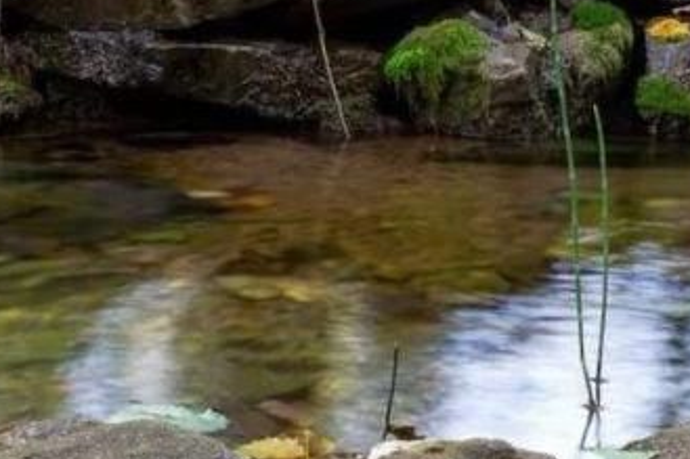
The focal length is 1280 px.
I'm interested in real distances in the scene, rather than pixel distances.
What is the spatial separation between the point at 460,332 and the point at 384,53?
3.55m

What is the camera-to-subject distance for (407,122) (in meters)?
6.40

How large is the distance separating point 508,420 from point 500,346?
1.60 ft

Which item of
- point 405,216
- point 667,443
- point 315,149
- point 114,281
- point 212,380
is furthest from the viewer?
point 315,149

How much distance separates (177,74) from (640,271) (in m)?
3.16

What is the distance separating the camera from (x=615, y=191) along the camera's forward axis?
4825 mm

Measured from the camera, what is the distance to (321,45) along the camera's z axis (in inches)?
245

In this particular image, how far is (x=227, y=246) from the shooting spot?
3.95 meters

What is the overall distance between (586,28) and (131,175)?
2.51 meters

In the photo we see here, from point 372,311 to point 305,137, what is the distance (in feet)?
9.75

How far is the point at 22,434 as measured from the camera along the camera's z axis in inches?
89.6

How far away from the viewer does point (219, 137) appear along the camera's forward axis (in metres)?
6.13

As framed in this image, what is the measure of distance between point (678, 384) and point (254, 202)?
223 cm

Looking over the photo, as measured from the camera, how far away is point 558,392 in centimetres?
264

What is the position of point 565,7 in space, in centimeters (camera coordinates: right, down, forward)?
(114, -115, 656)

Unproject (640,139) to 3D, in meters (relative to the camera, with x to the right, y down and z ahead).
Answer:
(1.43, -0.44, 6.13)

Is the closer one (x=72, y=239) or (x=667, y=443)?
(x=667, y=443)

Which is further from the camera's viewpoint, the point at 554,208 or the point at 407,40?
the point at 407,40

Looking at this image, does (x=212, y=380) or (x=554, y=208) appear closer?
(x=212, y=380)

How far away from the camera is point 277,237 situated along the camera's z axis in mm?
4062

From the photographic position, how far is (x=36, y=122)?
6.39 m

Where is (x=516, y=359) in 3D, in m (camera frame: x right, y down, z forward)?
(0.39, 0.29, 2.87)

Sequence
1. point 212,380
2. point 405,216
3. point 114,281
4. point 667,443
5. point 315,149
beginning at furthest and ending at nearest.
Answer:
point 315,149 > point 405,216 > point 114,281 > point 212,380 > point 667,443
